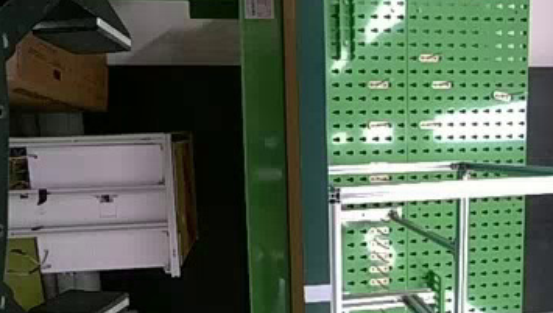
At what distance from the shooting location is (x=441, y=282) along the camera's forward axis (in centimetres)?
126.1

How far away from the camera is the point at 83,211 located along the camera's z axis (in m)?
0.836

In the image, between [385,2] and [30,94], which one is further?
[385,2]

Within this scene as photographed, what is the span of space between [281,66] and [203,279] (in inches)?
39.60

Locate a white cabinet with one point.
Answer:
(100, 164)

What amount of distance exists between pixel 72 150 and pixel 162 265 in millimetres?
356

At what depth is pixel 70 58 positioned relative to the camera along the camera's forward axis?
2.880ft

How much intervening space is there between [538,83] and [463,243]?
39.19 inches

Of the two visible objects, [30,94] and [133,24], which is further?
[133,24]

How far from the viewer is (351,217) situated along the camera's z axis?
1.222 metres

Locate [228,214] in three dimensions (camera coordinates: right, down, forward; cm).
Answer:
(-17.8, 21.4, 124.5)

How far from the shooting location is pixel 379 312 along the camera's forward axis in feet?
4.165

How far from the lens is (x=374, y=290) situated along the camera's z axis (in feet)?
4.156

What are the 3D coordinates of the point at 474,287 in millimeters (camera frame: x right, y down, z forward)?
(798, 528, 1297)

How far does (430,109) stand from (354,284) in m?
0.729

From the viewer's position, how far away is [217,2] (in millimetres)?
1153

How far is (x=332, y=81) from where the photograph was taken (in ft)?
4.055
